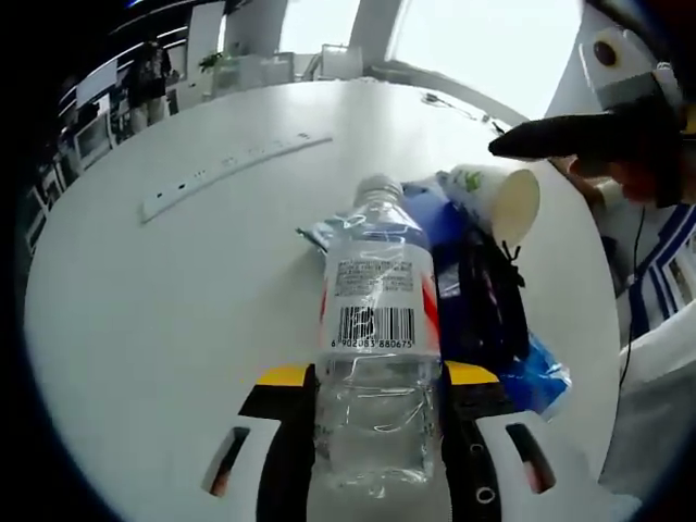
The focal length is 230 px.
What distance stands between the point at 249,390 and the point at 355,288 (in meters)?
0.09

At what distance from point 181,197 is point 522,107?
2.38 metres

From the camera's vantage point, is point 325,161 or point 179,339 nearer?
point 179,339

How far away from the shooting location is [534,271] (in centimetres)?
22.1

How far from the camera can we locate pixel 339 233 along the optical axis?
11.5 centimetres

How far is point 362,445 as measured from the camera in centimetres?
6.7

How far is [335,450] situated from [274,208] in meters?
0.20

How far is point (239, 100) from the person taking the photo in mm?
445

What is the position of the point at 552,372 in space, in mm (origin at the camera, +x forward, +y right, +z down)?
(130, 150, 85)

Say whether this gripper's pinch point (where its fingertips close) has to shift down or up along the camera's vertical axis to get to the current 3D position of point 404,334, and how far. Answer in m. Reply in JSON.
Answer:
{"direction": "up", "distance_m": 0.026}

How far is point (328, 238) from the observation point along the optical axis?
158 mm

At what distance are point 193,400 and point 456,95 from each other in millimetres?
2555

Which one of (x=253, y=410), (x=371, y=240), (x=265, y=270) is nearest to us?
(x=253, y=410)

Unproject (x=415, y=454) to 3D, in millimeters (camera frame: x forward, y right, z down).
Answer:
(67, 18, 72)

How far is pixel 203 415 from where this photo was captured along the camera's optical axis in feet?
0.29

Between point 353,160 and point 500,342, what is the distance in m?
0.26

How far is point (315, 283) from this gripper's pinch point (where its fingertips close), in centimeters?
6.4

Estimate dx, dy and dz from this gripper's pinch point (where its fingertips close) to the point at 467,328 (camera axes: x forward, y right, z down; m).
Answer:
(0.008, 0.063, -0.013)

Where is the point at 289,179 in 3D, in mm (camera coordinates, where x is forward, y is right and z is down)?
(229, -88, -97)

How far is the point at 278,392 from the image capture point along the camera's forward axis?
0.247 feet

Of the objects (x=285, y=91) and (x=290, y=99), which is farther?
(x=285, y=91)

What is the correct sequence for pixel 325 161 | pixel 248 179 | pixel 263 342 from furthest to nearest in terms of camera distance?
1. pixel 325 161
2. pixel 248 179
3. pixel 263 342

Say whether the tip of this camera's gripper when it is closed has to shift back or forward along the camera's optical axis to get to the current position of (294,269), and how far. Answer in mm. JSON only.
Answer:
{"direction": "forward", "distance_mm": 39}

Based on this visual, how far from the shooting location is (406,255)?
0.10 m

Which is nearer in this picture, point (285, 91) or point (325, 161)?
point (325, 161)

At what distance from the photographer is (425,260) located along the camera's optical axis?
0.10 metres

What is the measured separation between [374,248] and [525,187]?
15.0cm
